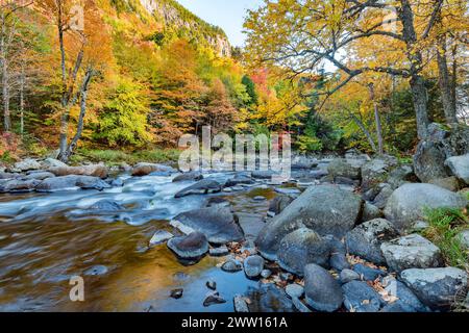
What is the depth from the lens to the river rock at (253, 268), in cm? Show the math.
Edges: (254, 254), (253, 278)
Physical span across the line of sight ≈ 30.4 cm
Apparent span = √((254 − 253)² + (278 − 254)²) = 24 px
Focal length ≈ 230 px
Depth = focal length × physical span ÷ apparent span = 230 × 30.4 ÷ 24 = 291.3 cm
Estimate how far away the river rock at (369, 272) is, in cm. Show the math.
Edges: (352, 266), (384, 276)
Physical span across the line of sight ≈ 39.2 cm
Apparent span = √((384 − 352)² + (276 − 266)²) = 34 px
Depth = focal length × physical span ÷ apparent span = 230 × 39.2 ÷ 34 = 265.2 cm
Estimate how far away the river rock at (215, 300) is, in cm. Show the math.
Edges: (202, 304), (225, 299)
Physical span across the line of sight ≈ 25.3 cm
Apparent span = √((225 − 202)² + (304 − 299)²) = 24 px
Depth = focal length × physical span ÷ apparent span = 230 × 25.3 ÷ 24 = 242.5 cm
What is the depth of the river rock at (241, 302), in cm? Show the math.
Edges: (239, 294), (239, 312)
Physical span across the line of sight ≈ 18.0 cm
Apparent span = 312 − 294 = 18 px
Depth = focal length × physical span ÷ apparent span = 230 × 18.0 ÷ 18 = 230.0 cm
